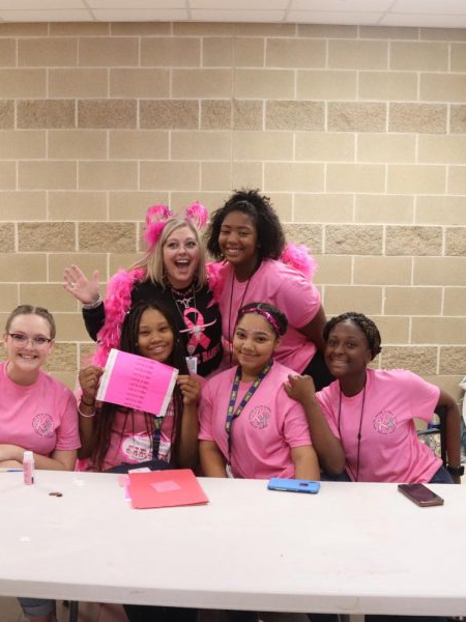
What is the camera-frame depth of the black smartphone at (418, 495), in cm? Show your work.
Opposite edges: (397, 486), (443, 504)
Actual span across the line of sight: about 12.7 cm
Apparent span = sqrt((443 - 397)^2 + (504 - 486)^2) = 49 px
Focal length: about 650 px
Distance = focal length * actual span / apparent span = 650 * 12.7 / 49 = 168.5 cm
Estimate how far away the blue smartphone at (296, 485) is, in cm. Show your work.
Opposite edges: (267, 483), (320, 487)
Actual span across the line of sight: about 14.4 cm
Apparent span = sqrt((320 - 267)^2 + (487 - 483)^2) = 53 px
Distance = focal length * actual span / apparent span = 650 * 14.4 / 53 = 176.6 cm
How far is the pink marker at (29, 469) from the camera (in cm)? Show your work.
Opposite edges: (28, 450), (27, 485)
Actual span across the line of sight: about 9.6 cm
Apparent span = sqrt((28 - 27)^2 + (485 - 450)^2) = 35 px
Distance = focal length * actual span / apparent span = 650 * 9.6 / 35 = 178.3 cm
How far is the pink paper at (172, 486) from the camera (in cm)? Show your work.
Opposite edges: (126, 492), (202, 487)
Actual span across the line of sight: about 19.9 cm
Apparent span = sqrt((202 - 126)^2 + (492 - 487)^2) = 76 px
Distance = focal length * actual span / apparent span = 650 * 19.9 / 76 = 170.2 cm
